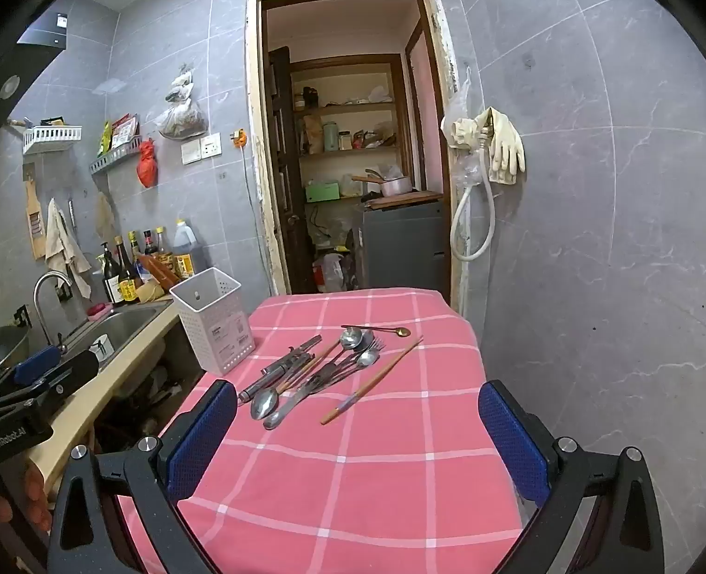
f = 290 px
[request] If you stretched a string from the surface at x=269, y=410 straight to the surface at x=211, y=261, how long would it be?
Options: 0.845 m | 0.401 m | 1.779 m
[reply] 0.845 m
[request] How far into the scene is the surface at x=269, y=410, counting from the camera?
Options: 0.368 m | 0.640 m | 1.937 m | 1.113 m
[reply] 0.368 m
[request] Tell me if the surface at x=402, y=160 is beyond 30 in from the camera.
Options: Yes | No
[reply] Yes
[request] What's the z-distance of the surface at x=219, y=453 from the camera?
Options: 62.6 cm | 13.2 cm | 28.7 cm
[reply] 28.7 cm
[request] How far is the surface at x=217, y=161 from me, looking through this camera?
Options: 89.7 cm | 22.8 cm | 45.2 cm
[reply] 89.7 cm
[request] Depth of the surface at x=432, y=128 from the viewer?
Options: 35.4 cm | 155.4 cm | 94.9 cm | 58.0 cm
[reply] 155.4 cm
